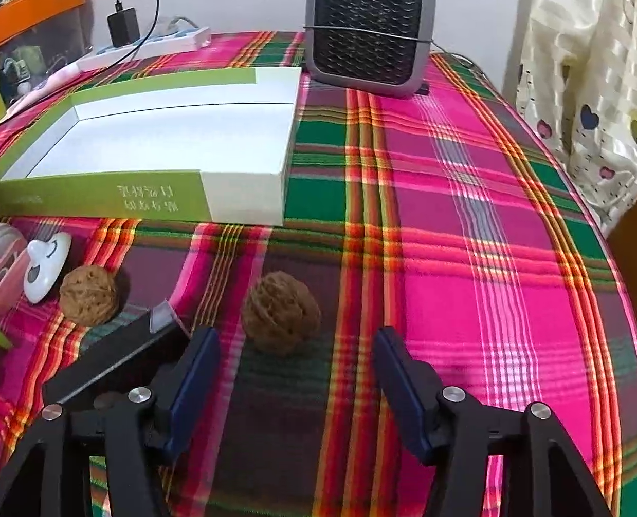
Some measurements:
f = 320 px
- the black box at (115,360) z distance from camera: 9 centimetres
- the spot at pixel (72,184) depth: 13 centimetres
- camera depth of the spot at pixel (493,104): 31 centimetres
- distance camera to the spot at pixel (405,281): 15 centimetres
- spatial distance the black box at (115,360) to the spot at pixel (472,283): 16 centimetres
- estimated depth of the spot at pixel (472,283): 15 centimetres
